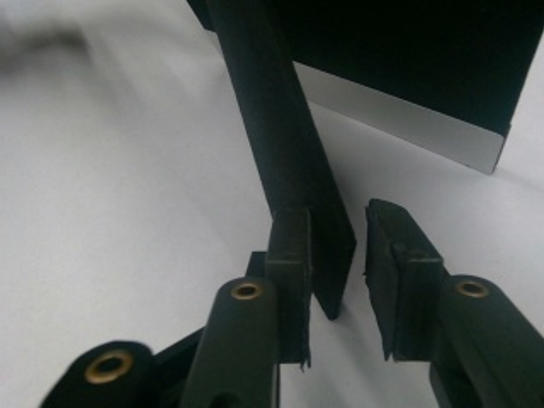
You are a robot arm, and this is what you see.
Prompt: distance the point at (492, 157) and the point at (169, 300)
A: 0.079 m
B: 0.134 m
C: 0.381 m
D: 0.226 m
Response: B

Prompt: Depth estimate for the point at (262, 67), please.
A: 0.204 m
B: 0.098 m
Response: B

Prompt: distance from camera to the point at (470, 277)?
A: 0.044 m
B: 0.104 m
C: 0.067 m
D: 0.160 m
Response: C

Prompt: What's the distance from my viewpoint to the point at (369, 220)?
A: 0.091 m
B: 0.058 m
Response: A

